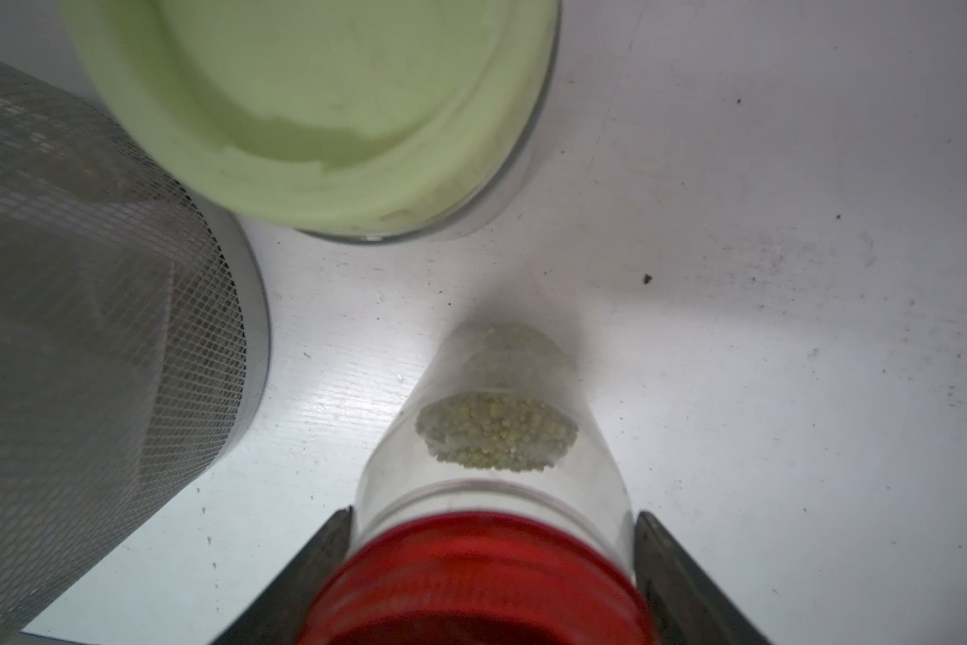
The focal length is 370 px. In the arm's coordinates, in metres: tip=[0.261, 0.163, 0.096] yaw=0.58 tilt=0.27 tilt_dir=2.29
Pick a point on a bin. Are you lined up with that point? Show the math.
Bin: at (80, 294)
Spot straight below the gripper: (502, 394)
Offset right in the image ≈ -0.122 m
Offset up in the image ≈ 0.055 m
Image right, in the arm's axes = (cos(yaw), sin(yaw)) = (cos(0.58), sin(0.58)) = (0.836, 0.548)
Image up, in the arm's axes = (-sin(yaw), cos(yaw)) = (-0.548, 0.836)
Move = offset right × image right + offset up × image up = -0.122 × (0.836, 0.548) + 0.055 × (-0.548, 0.836) = (-0.132, -0.021) m
New position = tip + move = (0.261, 0.163) + (-0.132, -0.021) = (0.129, 0.142) m
Distance to move = √((-0.132)² + (-0.021)²) = 0.134 m
Lined up (within 0.02 m)? 0.134 ≥ 0.02, so no
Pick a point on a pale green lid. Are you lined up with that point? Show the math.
Pale green lid: at (317, 112)
Spot straight below the gripper: (502, 394)
Offset right in the image ≈ -0.031 m
Offset up in the image ≈ 0.090 m
Image right, in the arm's axes = (cos(yaw), sin(yaw)) = (cos(0.58), sin(0.58)) = (0.836, 0.548)
Image up, in the arm's axes = (-sin(yaw), cos(yaw)) = (-0.548, 0.836)
Move = offset right × image right + offset up × image up = -0.031 × (0.836, 0.548) + 0.090 × (-0.548, 0.836) = (-0.075, 0.058) m
New position = tip + move = (0.261, 0.163) + (-0.075, 0.058) = (0.186, 0.221) m
Distance to move = √((-0.075)² + 0.058²) = 0.095 m
Lined up (within 0.02 m)? 0.095 ≥ 0.02, so no
